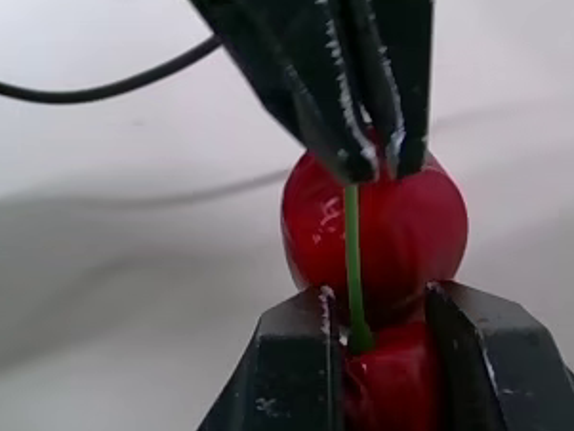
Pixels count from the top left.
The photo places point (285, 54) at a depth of 2.6 in.
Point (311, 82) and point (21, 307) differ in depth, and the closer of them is point (311, 82).
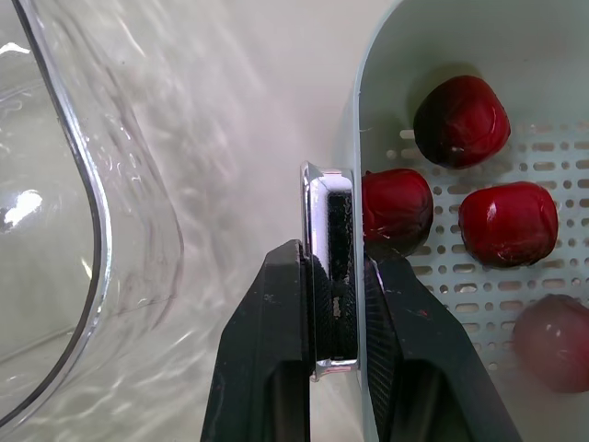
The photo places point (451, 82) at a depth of 4.5 in.
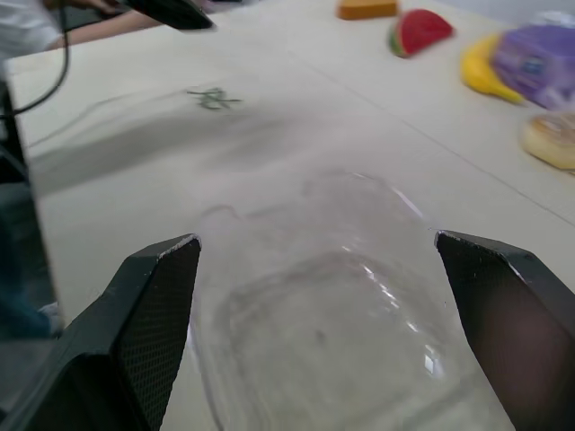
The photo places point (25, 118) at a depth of 17.0 in.
